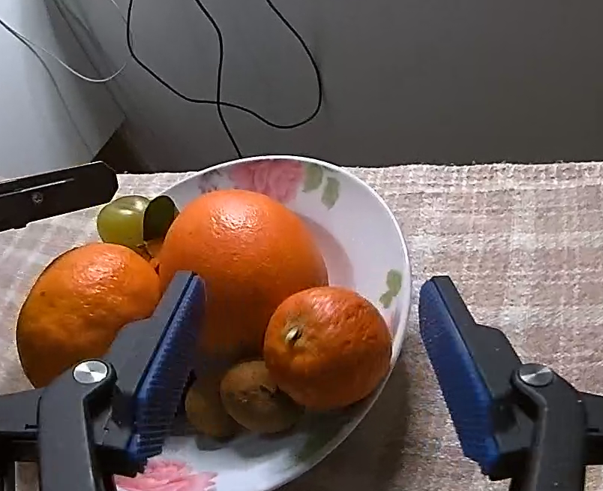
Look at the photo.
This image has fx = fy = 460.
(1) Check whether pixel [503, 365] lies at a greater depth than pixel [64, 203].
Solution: No
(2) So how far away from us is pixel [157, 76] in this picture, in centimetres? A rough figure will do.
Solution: 60 centimetres
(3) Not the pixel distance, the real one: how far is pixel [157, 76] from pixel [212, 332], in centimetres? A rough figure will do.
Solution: 54 centimetres
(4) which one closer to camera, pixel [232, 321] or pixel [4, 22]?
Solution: Pixel [232, 321]
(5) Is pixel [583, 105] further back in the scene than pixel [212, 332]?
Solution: Yes
